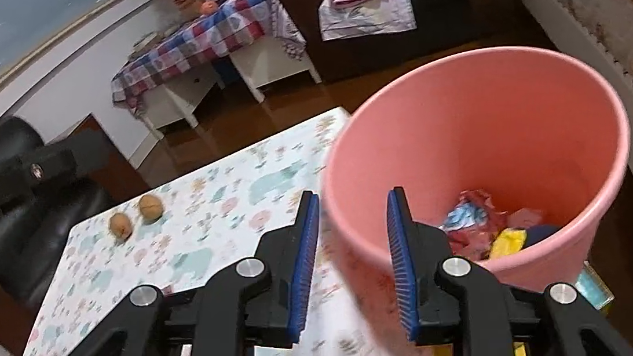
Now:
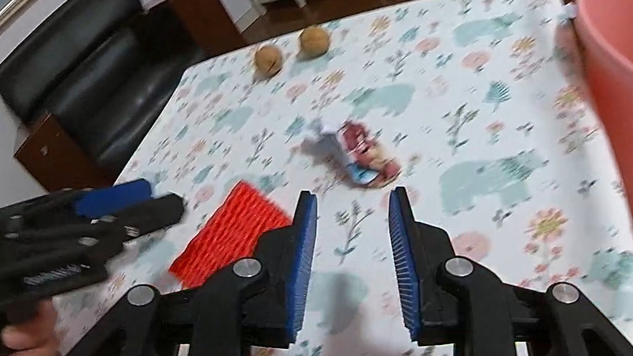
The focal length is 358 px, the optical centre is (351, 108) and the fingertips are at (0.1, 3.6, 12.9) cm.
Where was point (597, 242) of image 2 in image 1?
out of view
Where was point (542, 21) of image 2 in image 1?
[317, 168]
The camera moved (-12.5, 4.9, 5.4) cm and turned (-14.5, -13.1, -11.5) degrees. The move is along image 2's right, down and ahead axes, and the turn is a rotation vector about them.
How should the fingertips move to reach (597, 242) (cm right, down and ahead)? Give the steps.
In image 1: out of view, so can't triangulate
Depth: about 13.4 cm
Right of the camera: about 11.9 cm
Down from the camera: about 6.5 cm
From the fingertips = (right, down, depth) - fingertips = (11.9, 6.5, 13.4) - (0.1, 3.6, 12.9) = (11.8, 2.9, 0.5) cm
Would closing now pinch that exact spot? no
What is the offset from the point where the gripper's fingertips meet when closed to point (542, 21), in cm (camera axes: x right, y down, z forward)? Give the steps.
In image 1: (317, 168)
Lens distortion: too large to triangulate
Depth: about 27.4 cm
Right of the camera: about 16.7 cm
Down from the camera: about -7.7 cm
From the fingertips = (right, down, depth) - fingertips = (16.7, -7.7, 27.4) - (0.1, 3.6, 12.9) = (16.6, -11.3, 14.5) cm
Would closing now pinch that exact spot? no
